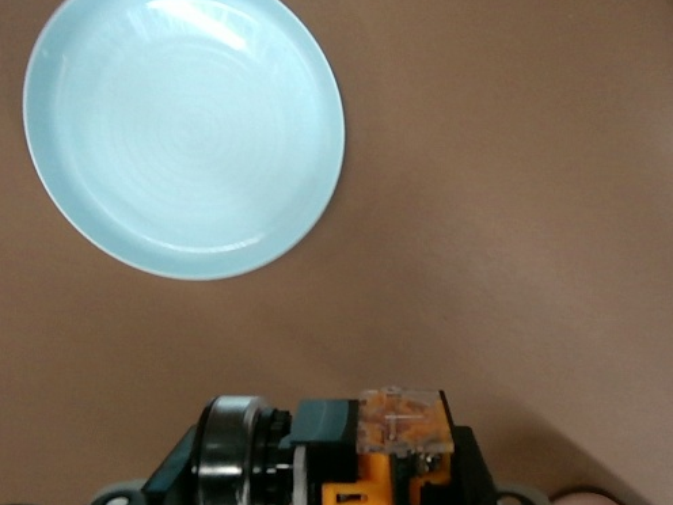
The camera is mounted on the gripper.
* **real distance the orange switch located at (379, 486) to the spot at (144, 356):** 29.8 cm
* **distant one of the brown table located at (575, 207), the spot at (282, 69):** the brown table located at (575, 207)
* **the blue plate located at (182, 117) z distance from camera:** 33.1 cm
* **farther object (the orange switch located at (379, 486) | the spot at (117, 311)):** the spot at (117, 311)
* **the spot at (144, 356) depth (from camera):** 38.1 cm
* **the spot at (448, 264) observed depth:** 38.4 cm
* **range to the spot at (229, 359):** 38.8 cm
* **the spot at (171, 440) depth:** 40.3 cm
